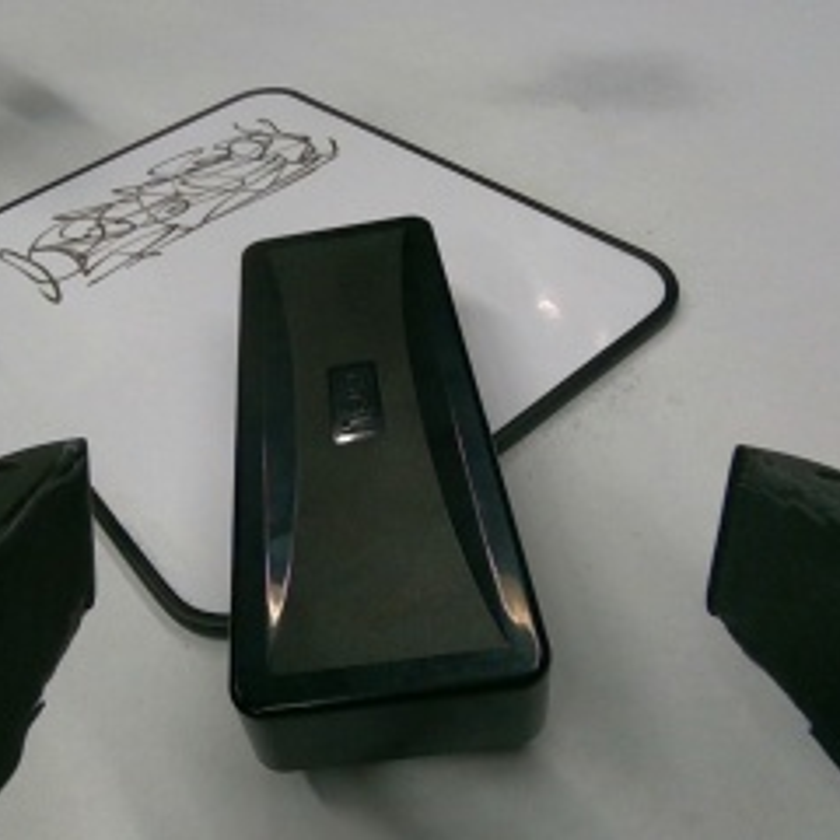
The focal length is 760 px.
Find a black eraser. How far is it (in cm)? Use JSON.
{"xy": [376, 488], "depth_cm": 13.8}
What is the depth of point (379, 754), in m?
0.122
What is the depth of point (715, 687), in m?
0.136
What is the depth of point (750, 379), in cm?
18.3
